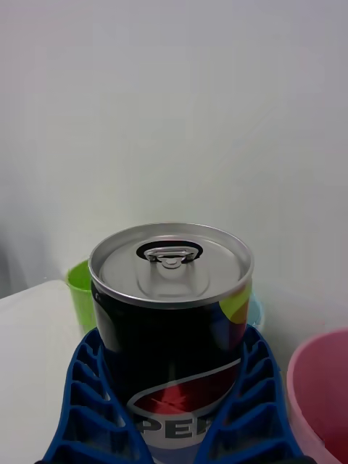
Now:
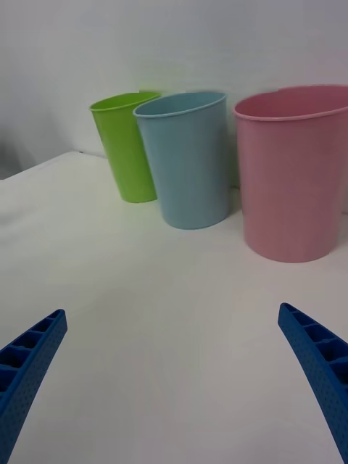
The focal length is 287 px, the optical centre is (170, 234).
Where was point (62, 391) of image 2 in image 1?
out of view
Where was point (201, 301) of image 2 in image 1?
out of view
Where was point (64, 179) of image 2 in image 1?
[34, 328]
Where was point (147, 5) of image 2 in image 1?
[159, 166]
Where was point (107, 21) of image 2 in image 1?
[112, 170]
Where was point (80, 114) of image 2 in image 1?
[71, 248]
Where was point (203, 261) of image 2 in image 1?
out of view
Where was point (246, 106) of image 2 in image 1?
[304, 361]
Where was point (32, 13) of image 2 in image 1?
[40, 147]
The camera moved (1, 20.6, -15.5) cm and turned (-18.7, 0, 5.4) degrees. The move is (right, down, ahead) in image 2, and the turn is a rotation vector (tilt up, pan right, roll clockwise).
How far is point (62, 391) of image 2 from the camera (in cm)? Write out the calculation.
In image 1: out of view, so can't triangulate
Depth ~ 33.5 cm
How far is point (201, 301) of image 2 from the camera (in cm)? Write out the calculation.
In image 1: out of view, so can't triangulate
Depth ~ 40.9 cm
